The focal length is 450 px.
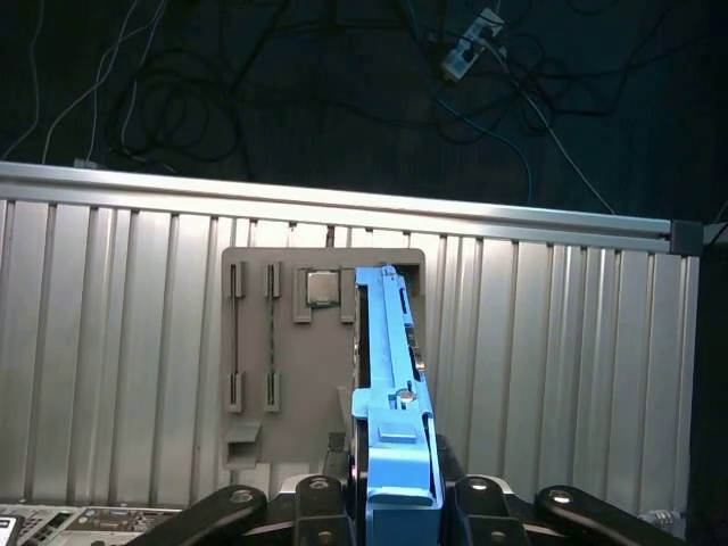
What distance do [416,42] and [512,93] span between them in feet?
1.057

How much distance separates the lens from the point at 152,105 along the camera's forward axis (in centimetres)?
126.9

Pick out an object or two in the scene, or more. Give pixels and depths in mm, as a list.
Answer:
- grey slotted holder plate [274,342]: 451 mm
- disk [393,388]: 138 mm
- ribbed metal counter [115,342]: 448 mm
- power strip [465,51]: 1322 mm

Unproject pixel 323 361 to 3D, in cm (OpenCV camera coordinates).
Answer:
(-4.1, 8.3, 45.7)

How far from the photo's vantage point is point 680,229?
0.499 m

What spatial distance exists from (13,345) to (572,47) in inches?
60.64

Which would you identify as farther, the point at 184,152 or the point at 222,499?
the point at 184,152

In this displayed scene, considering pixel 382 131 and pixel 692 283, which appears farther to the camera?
pixel 382 131

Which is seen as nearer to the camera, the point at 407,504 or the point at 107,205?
the point at 407,504

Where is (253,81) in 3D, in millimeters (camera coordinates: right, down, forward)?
(-318, -567, 1282)

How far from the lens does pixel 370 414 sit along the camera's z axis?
0.125 meters

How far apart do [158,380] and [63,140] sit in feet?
3.720

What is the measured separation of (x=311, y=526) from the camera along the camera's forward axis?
3.62 inches

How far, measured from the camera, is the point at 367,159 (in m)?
1.305

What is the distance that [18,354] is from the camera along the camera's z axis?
1.440 feet

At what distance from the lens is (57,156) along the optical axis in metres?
1.246

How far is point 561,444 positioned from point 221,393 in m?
0.363

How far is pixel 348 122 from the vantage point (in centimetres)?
130.1
